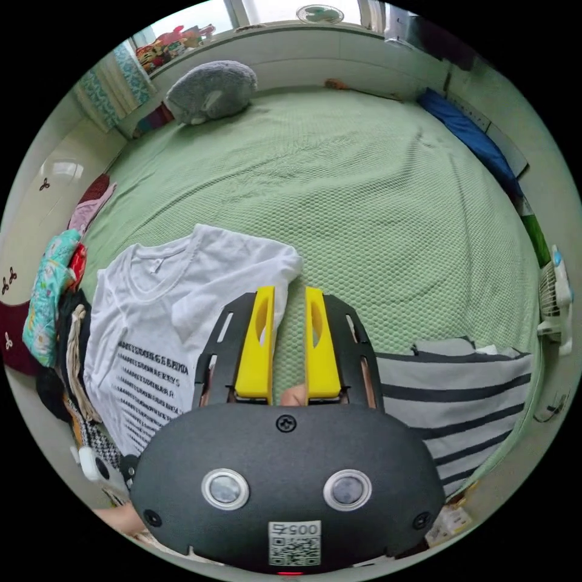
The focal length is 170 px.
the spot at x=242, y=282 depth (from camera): 9.4 in.
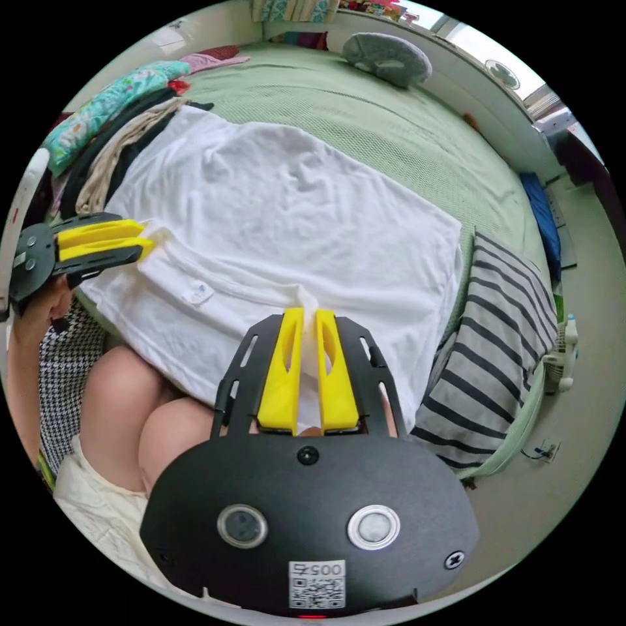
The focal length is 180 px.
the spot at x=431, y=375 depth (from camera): 7.8 in.
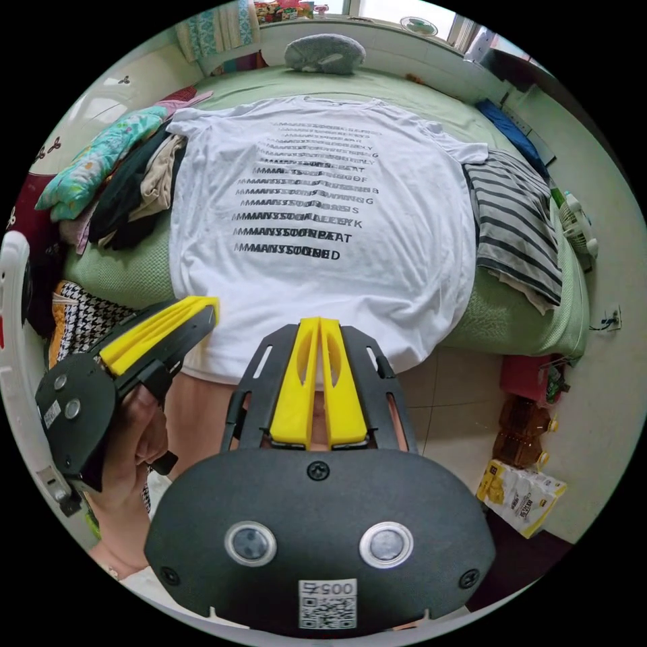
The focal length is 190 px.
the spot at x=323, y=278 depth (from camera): 10.8 in.
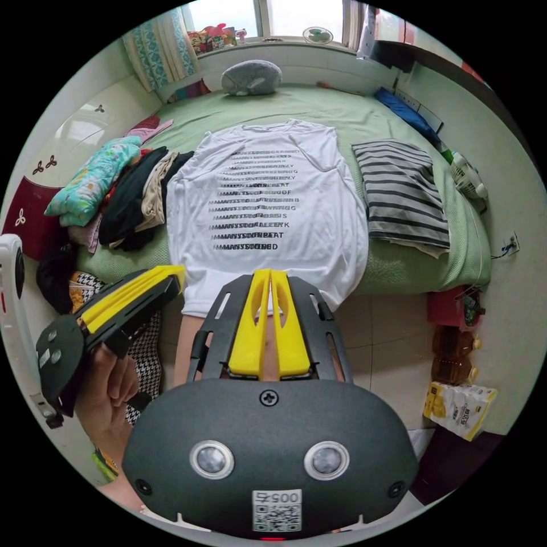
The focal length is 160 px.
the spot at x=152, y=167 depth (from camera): 14.8 in.
